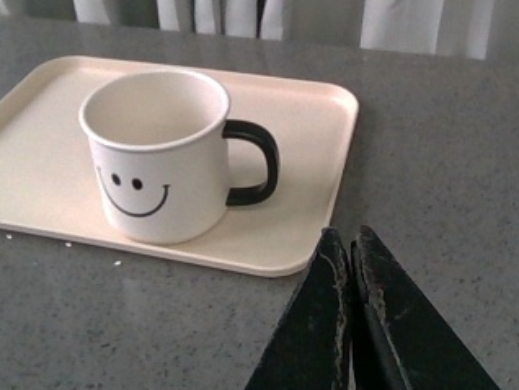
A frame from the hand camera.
(1) If the image were flipped left-to-right, on which side of the handle at (235, 129) would the mug at (155, 126) be, left or right?
Solution: right
(2) Would a hand coming straight in from the right edge of the frame pass the mug at (155, 126)'s horizontal position before reaching the handle at (235, 129)'s?
Solution: no
